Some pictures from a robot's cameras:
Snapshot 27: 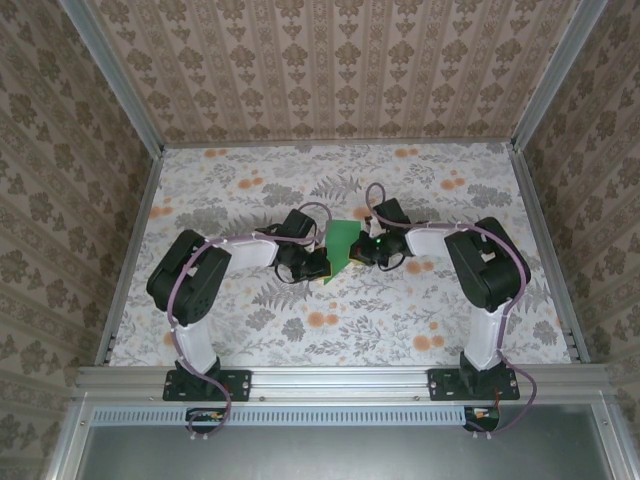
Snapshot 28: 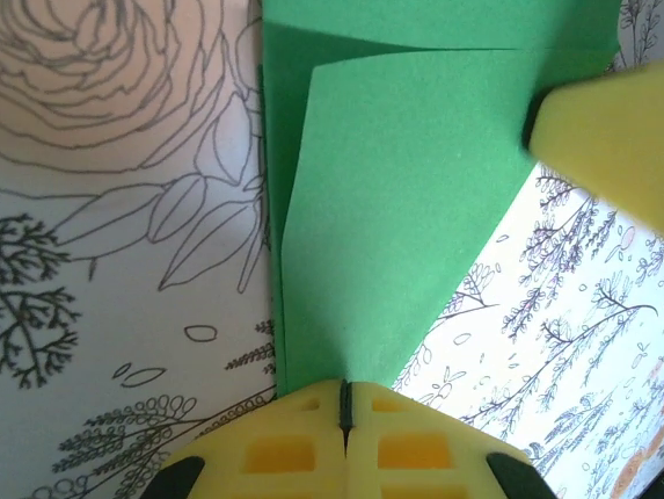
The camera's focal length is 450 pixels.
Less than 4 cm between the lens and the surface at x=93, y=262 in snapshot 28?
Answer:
No
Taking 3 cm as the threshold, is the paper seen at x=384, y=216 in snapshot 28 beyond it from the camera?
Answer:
Yes
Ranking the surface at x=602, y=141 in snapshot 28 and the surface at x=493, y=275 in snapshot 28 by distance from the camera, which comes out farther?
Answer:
The surface at x=493, y=275 in snapshot 28 is the farther one.
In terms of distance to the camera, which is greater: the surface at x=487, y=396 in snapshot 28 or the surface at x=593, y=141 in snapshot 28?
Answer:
The surface at x=487, y=396 in snapshot 28 is more distant.
